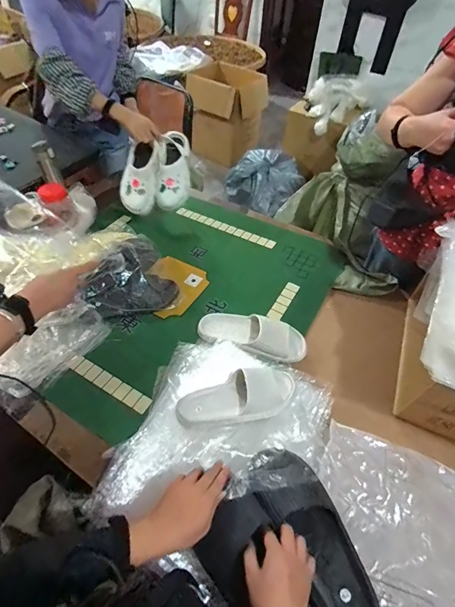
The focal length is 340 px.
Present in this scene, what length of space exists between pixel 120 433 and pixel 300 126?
202.0 centimetres

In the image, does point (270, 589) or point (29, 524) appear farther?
point (29, 524)

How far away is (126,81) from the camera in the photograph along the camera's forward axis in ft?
4.294

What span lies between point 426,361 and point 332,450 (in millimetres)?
266

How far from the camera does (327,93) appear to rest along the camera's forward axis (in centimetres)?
203.9

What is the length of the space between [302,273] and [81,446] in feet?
2.376

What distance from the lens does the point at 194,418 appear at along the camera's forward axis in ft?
2.299

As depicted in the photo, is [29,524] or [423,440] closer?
[29,524]

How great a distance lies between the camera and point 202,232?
1161 mm

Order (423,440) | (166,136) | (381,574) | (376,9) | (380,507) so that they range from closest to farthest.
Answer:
(381,574) → (380,507) → (423,440) → (166,136) → (376,9)

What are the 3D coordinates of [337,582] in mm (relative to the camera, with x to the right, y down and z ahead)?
(150, 382, 464)

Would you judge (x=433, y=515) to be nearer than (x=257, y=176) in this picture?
Yes

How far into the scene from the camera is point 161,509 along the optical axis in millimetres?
474

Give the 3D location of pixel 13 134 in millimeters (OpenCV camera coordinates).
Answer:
(-797, -628, 1261)

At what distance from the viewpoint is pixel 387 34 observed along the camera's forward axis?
5.921ft

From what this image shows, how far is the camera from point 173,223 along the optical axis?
1157mm

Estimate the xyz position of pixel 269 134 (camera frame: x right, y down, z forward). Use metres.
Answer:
(0.294, -1.194, 2.390)

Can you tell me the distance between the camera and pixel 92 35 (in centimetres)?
111.8

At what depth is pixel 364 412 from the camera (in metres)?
0.767

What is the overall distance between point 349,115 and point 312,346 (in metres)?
1.789

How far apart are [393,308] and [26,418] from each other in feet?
3.058

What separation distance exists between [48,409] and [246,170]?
1.761 meters

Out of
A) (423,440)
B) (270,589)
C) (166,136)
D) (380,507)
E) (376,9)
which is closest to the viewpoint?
(270,589)
